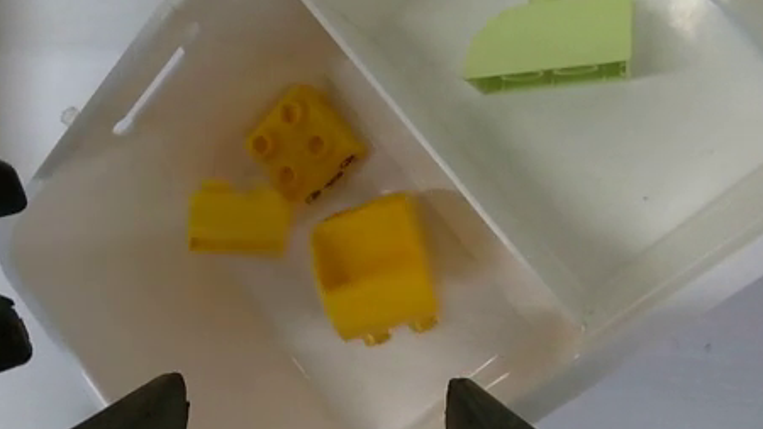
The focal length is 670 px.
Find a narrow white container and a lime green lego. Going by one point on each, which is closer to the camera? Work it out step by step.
Narrow white container: pixel (601, 211), depth ≈ 22.2 cm
Lime green lego: pixel (548, 41), depth ≈ 19.0 cm
Compare the depths: 19.0 < 22.2
Closer: lime green lego
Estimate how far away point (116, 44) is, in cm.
29.2
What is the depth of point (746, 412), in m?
0.216
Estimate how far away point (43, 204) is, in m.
0.209
